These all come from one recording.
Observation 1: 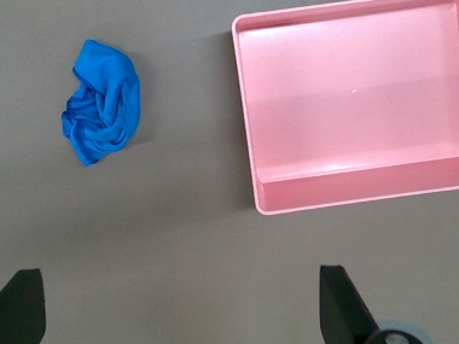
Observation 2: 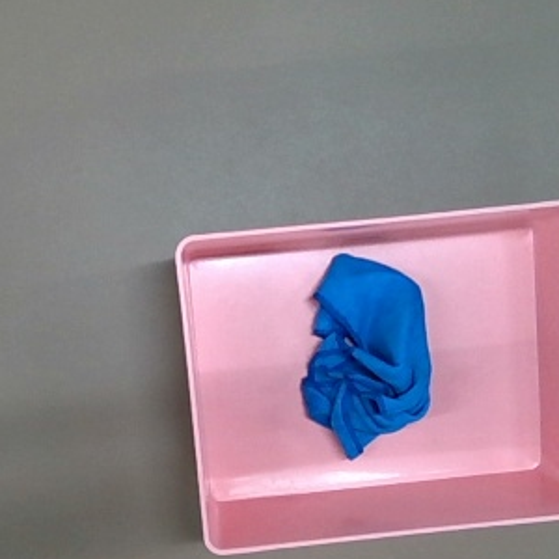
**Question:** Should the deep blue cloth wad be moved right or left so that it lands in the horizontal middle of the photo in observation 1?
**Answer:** right

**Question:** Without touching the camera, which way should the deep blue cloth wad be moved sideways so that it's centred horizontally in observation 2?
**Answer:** left

